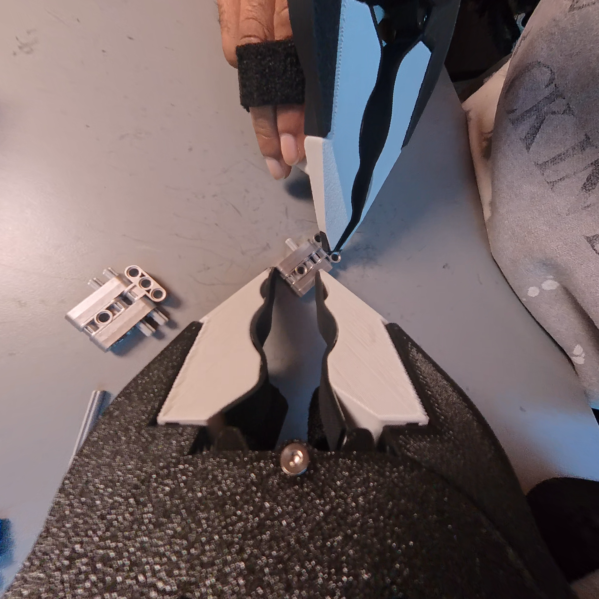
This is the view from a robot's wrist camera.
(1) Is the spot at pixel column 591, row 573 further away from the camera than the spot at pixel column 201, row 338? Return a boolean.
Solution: true
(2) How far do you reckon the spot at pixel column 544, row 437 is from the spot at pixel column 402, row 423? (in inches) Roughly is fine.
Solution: 9
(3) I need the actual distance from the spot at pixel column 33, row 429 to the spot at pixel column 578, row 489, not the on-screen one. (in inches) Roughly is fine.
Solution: 13
